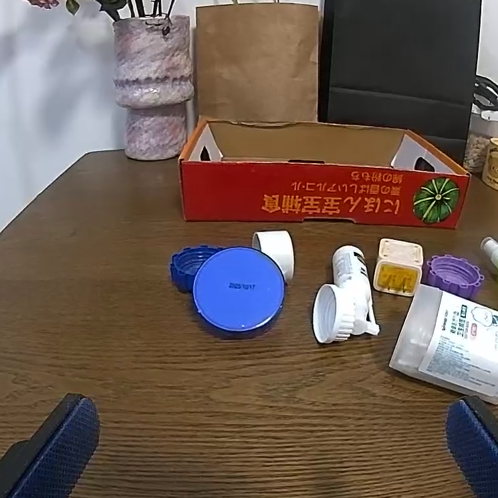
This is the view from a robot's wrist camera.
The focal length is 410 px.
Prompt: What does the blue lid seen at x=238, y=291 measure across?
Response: 2.5 inches.

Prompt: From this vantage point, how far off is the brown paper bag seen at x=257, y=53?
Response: 23.3 inches.

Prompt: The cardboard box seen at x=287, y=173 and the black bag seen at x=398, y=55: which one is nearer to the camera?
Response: The cardboard box.

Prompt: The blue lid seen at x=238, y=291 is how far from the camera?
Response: 11.2 inches.

